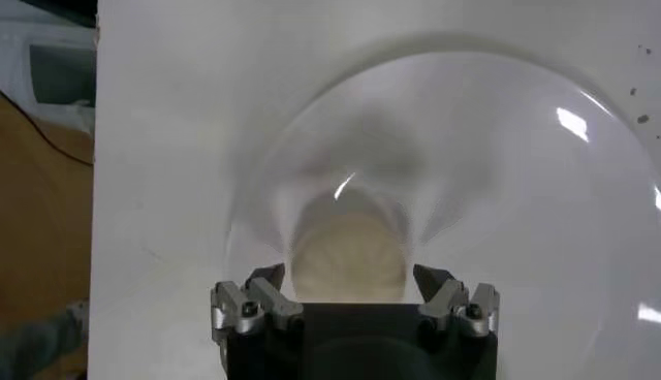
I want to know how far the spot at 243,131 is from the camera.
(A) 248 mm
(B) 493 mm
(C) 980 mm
(A) 248 mm
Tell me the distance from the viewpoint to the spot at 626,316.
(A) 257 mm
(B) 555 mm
(A) 257 mm
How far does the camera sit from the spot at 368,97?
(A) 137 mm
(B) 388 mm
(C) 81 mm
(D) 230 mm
(D) 230 mm
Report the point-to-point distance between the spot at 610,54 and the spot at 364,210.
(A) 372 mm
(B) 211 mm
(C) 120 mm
(B) 211 mm
